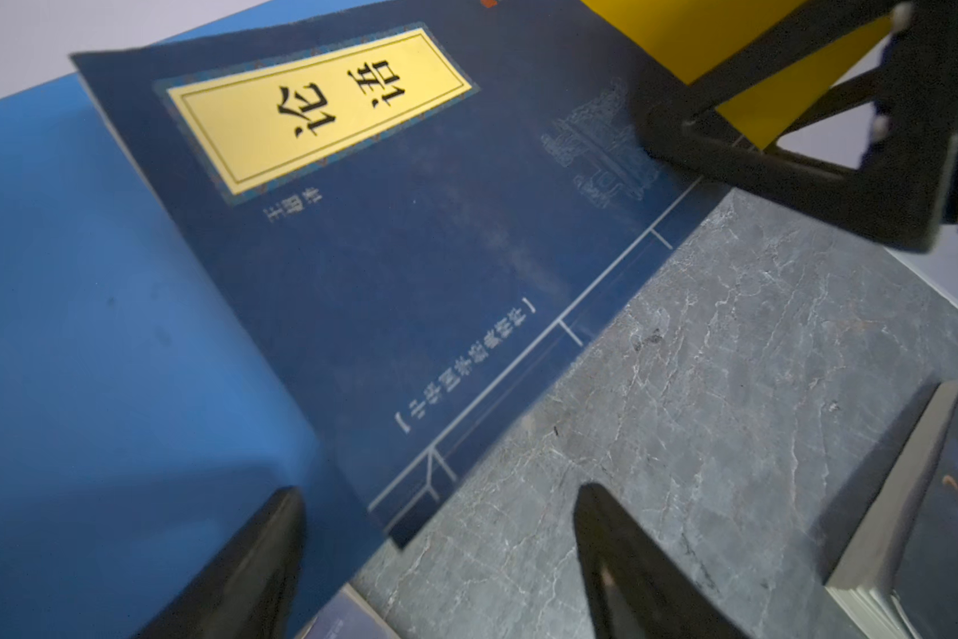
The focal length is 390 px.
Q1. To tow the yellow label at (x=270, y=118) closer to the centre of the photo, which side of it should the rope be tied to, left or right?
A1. right

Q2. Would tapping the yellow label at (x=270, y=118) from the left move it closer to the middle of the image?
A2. yes

